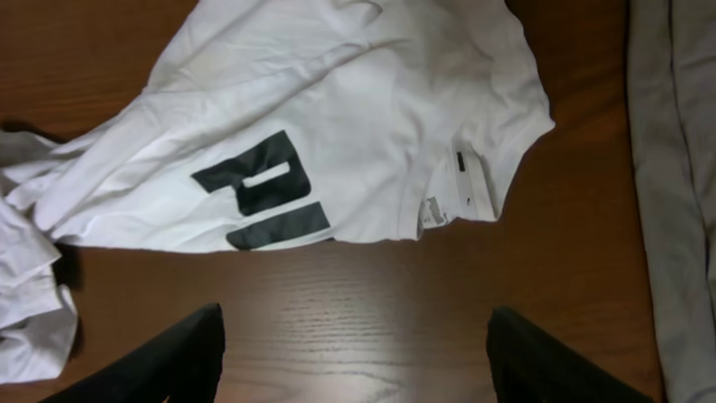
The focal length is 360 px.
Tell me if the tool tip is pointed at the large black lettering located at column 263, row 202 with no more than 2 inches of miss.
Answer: no
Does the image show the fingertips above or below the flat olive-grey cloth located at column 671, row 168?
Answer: The fingertips appear below the flat olive-grey cloth located at column 671, row 168 in the image.
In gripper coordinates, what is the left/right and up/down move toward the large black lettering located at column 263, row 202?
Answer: It's 2.7 inches to the left and 1.7 inches down.
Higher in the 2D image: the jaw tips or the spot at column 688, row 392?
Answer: In the 2D image, the jaw tips appear higher than the spot at column 688, row 392.
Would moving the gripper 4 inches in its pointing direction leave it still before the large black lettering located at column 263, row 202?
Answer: yes
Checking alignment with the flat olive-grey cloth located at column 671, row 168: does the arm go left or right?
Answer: The answer is right.
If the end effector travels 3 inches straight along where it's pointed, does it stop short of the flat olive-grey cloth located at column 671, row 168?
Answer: yes
